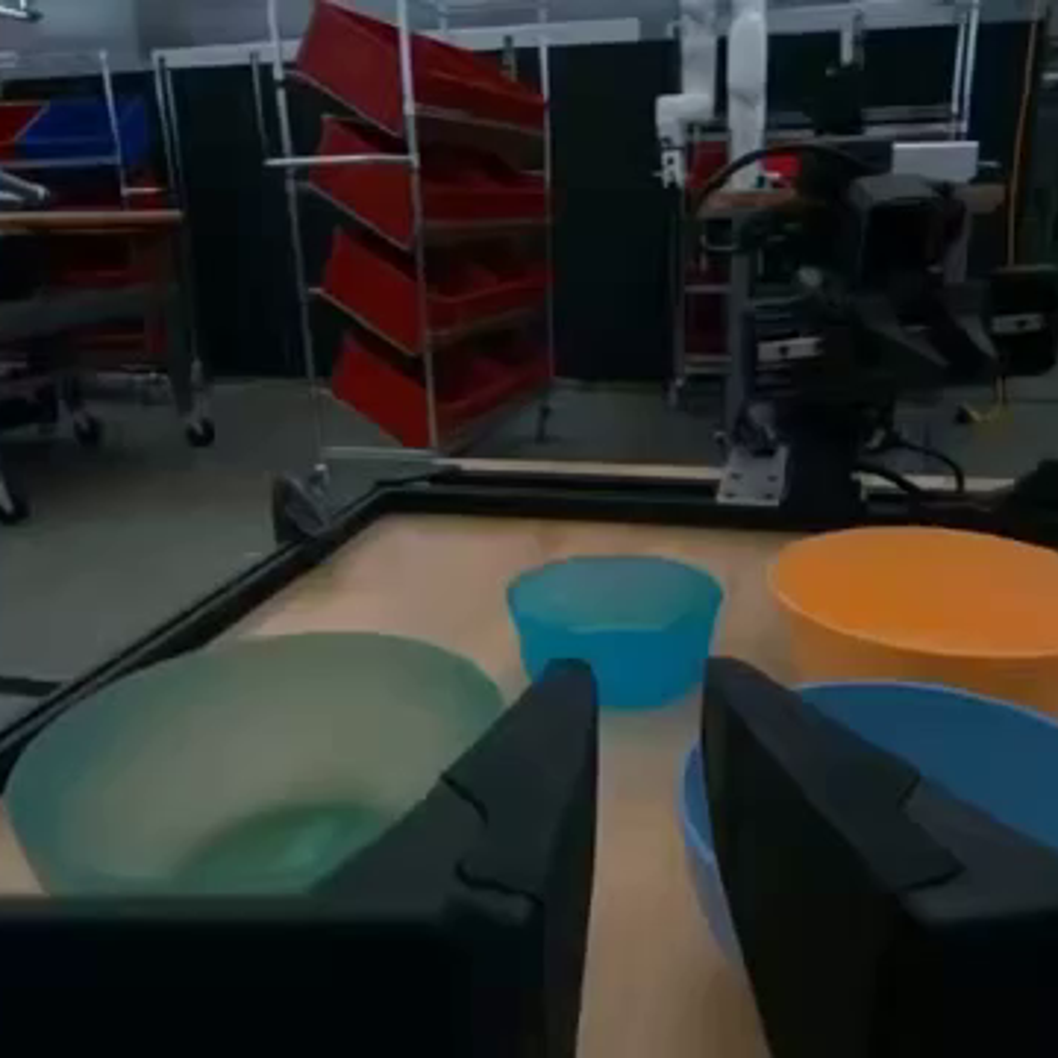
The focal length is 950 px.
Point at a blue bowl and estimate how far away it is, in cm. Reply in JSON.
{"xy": [636, 601], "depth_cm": 57.2}
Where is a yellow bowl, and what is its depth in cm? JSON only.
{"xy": [974, 612], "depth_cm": 53.9}
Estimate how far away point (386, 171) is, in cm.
293.6
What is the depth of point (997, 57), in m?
4.16
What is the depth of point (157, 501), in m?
3.35
